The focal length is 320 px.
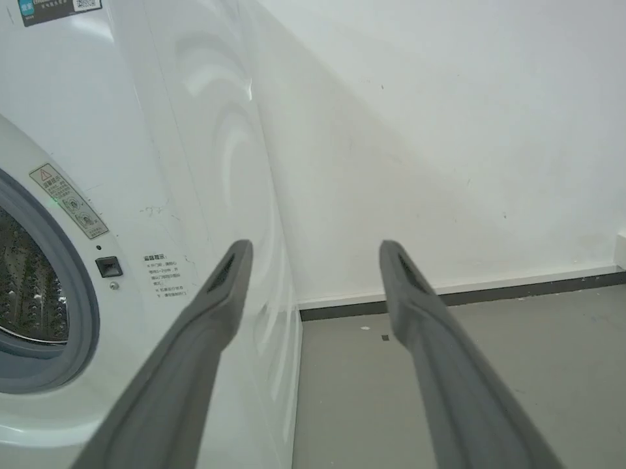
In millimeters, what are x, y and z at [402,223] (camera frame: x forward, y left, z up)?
(824, -229, 28)

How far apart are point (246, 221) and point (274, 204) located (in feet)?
0.88

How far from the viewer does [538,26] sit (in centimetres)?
65.7

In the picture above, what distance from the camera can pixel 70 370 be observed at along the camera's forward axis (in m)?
0.39

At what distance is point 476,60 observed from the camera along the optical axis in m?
0.68

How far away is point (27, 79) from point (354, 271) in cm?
75.8

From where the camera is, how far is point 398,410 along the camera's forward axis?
0.65 metres

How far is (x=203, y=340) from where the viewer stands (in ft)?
0.24

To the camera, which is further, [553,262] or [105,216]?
[553,262]

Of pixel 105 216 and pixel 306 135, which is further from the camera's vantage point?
pixel 306 135

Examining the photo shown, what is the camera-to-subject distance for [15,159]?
0.28 meters

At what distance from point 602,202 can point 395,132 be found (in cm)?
56.7

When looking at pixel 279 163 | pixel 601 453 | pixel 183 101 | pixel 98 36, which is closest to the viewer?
pixel 98 36

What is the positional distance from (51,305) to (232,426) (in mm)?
539

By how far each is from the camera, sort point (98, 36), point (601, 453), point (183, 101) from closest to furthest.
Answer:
point (98, 36) → point (183, 101) → point (601, 453)

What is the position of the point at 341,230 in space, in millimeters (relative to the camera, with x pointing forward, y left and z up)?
(835, -73, 12)

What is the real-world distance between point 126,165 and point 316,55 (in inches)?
22.11

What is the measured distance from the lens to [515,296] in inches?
35.09

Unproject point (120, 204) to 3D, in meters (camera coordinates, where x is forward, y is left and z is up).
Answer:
(0.277, 0.169, 0.026)

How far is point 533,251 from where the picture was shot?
0.85m

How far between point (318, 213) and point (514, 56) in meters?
0.56

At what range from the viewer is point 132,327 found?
0.36 m
